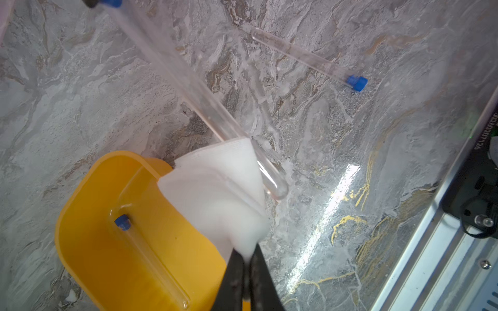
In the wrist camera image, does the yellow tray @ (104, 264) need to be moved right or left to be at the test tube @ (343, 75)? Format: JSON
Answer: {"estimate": "right"}
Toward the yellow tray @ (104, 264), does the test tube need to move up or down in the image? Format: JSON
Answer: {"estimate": "down"}
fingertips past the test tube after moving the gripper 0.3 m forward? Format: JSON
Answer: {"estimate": true}
